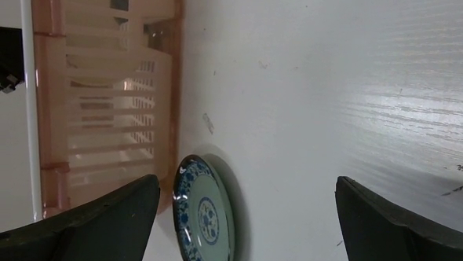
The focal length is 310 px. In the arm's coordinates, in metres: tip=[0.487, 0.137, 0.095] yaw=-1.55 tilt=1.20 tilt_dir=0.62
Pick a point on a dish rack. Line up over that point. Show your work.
Dish rack: pixel (107, 11)
Going straight down, the gripper lands at: (344, 174)
Offset right in the image ≈ -0.235 m
Offset up in the image ≈ 0.160 m
Image right, in the arm's axes = (cos(yaw), sin(yaw)) = (cos(-1.55), sin(-1.55)) = (0.021, -1.000)
Image up, in the arm's axes = (-sin(yaw), cos(yaw)) = (1.000, 0.021)
Move = offset right · image right + offset up · image up = -0.235 · (0.021, -1.000) + 0.160 · (1.000, 0.021) = (0.155, 0.238) m
New position = tip + move = (0.487, 0.137) + (0.155, 0.238) = (0.642, 0.375) m
Distance to move = √(0.155² + 0.238²) = 0.284 m
Lined up already (within 0.02 m)? 0.284 ≥ 0.02, so no
